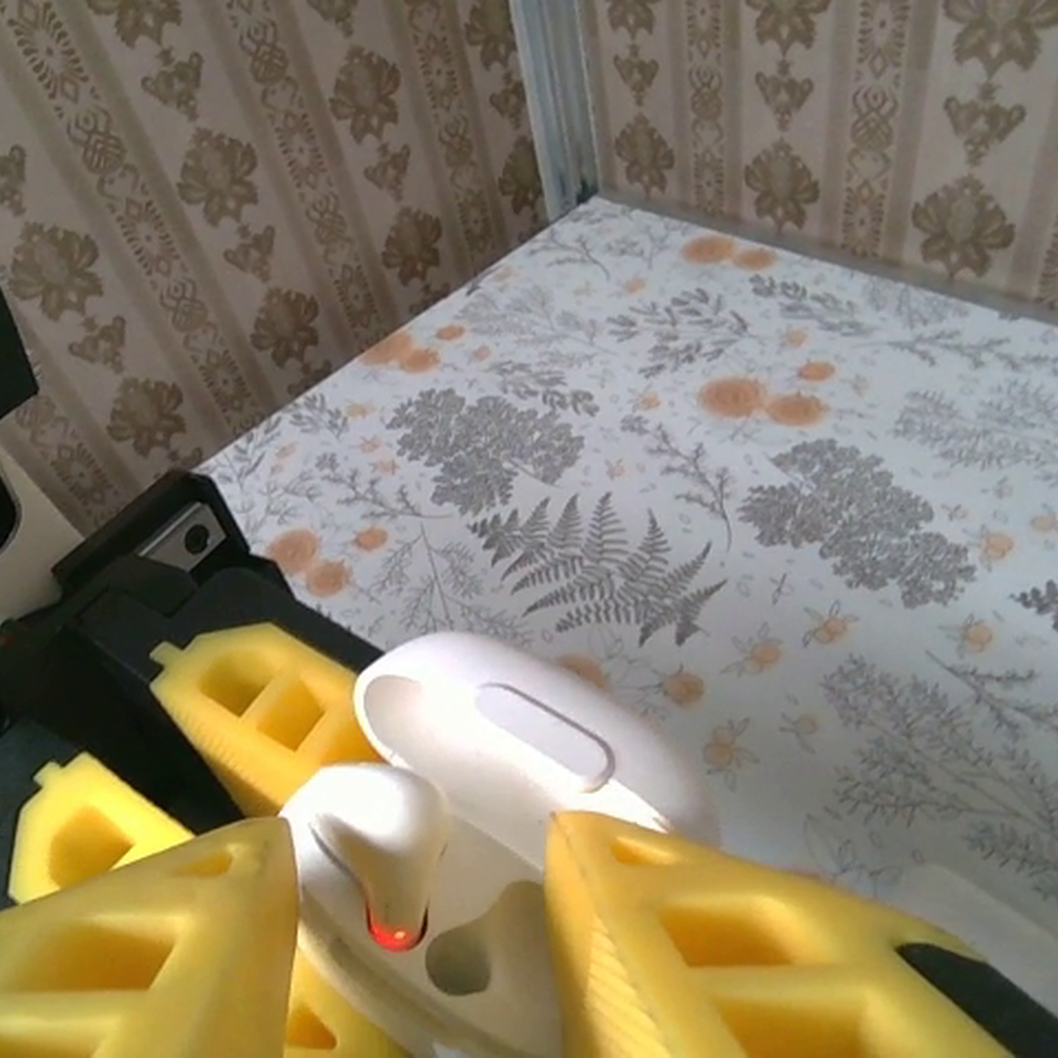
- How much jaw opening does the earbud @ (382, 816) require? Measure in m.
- 0.012 metres
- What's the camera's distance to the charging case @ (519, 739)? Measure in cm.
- 9.2 centimetres
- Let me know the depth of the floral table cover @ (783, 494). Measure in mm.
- 493 millimetres
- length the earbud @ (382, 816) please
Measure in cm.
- 1.9 centimetres
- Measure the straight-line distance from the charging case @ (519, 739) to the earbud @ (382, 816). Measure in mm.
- 17 millimetres
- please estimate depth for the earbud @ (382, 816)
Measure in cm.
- 8.9 centimetres
